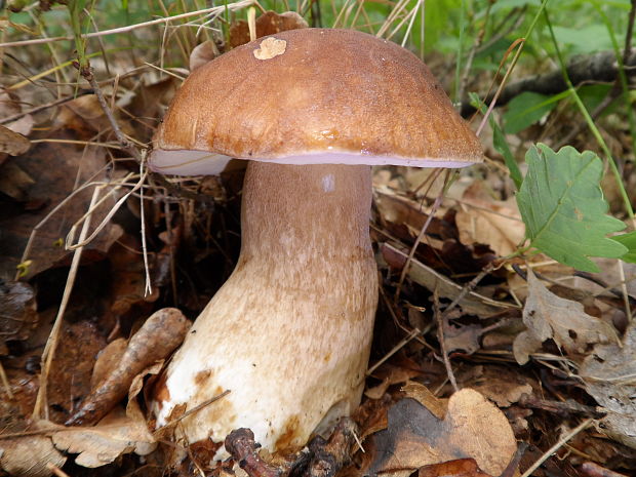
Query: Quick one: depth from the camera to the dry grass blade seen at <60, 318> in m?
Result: Roughly 0.208 m
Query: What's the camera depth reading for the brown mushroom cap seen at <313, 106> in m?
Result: Roughly 0.170 m
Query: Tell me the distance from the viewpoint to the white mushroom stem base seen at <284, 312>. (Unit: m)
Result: Roughly 0.212 m
